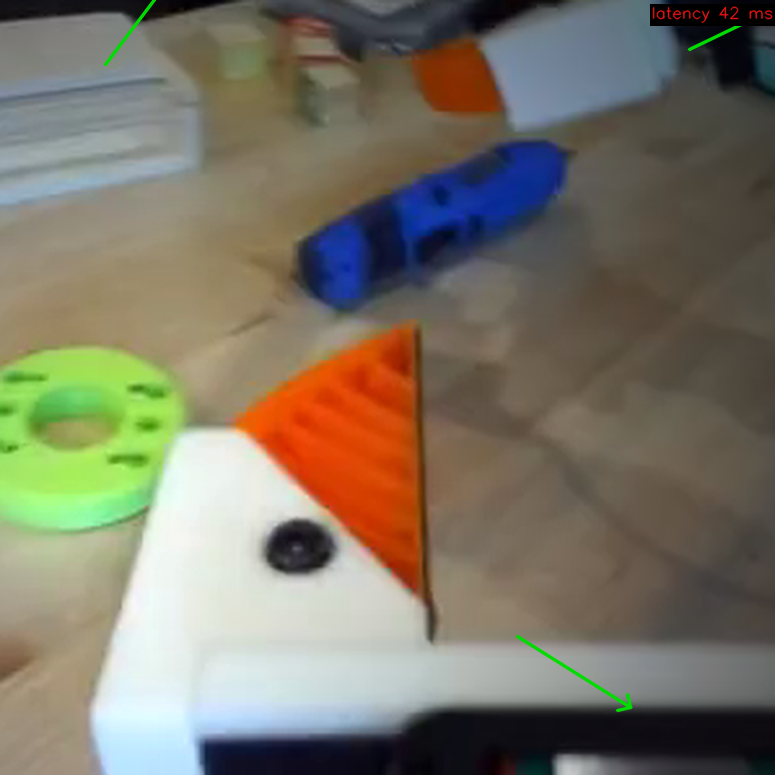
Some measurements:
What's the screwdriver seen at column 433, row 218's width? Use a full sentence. For the screwdriver seen at column 433, row 218, the width is 5.0 cm.
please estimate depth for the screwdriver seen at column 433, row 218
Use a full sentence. The range from the camera to the screwdriver seen at column 433, row 218 is 51.2 cm.
